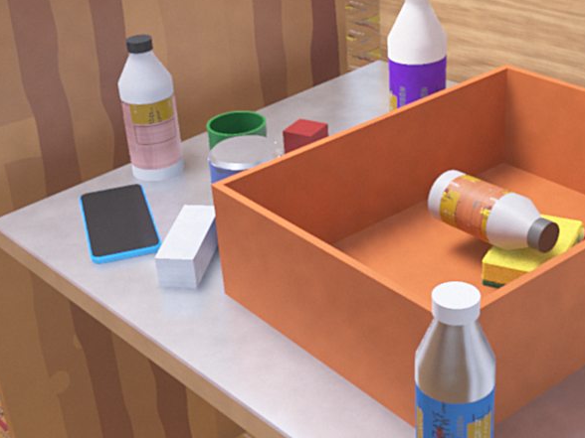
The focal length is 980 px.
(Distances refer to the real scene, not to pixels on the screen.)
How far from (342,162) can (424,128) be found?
0.114 metres

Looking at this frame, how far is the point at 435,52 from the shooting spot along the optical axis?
3.635 feet

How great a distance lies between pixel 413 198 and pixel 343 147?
0.437 ft

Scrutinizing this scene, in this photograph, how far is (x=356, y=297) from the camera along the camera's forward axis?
76.5 cm

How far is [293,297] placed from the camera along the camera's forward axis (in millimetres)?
844

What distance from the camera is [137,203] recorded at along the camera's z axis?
1110 millimetres

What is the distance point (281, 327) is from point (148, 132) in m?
0.365

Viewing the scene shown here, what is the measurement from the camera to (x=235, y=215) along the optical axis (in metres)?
0.875

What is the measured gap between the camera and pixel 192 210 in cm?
103.2

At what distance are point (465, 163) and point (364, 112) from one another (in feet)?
0.794

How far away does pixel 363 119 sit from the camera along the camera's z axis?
1.288m

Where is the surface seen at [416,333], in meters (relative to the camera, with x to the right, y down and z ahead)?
(0.091, 0.084, 0.719)

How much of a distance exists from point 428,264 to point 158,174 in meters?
0.373

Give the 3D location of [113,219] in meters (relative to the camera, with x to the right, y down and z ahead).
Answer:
(-0.198, 0.001, 1.079)

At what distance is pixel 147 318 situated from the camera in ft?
3.025

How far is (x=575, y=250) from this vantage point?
2.467 feet

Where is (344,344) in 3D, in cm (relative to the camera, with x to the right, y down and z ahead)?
(4.3, 10.3, 80.5)

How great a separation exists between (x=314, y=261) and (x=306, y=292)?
3.9 centimetres
